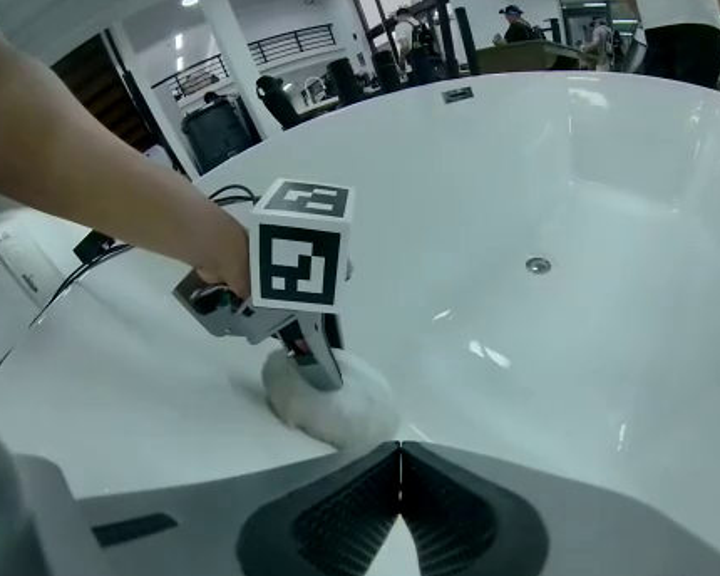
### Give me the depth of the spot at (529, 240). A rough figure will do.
59 centimeters

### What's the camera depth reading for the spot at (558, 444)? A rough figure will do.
26 centimeters

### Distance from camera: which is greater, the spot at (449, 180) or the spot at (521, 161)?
The spot at (521, 161)

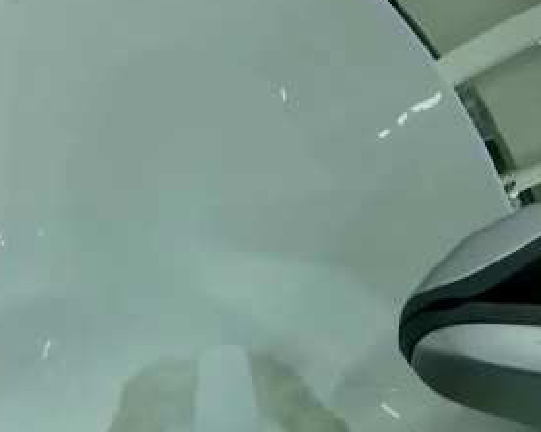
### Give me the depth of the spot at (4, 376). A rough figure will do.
20 centimeters

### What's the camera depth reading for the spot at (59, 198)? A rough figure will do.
27 centimeters

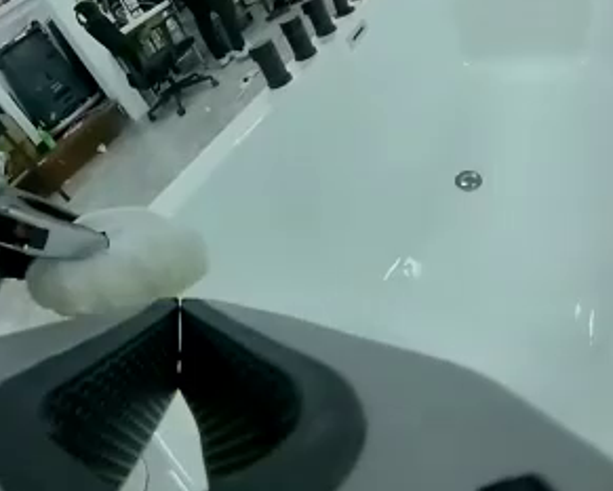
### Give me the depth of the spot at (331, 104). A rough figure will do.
55 centimeters

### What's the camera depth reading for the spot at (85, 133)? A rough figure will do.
203 centimeters

